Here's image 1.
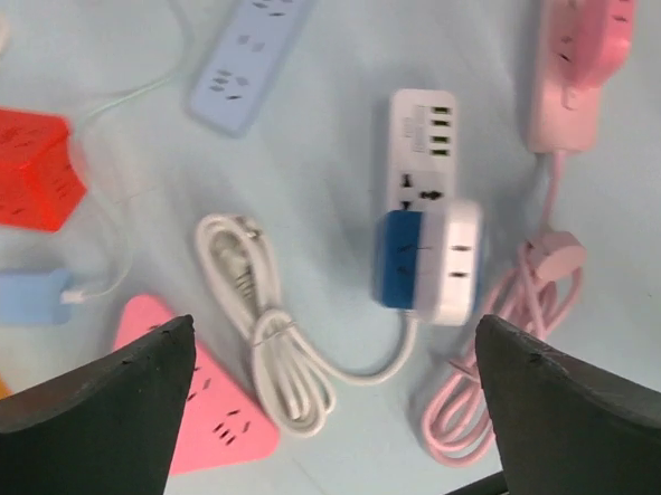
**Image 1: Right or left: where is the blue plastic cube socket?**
left

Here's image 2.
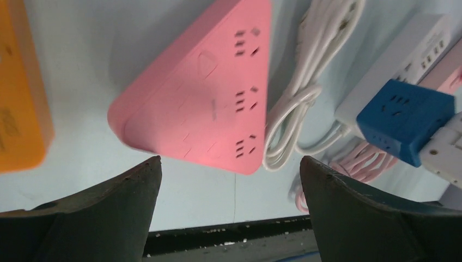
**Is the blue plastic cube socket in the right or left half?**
right

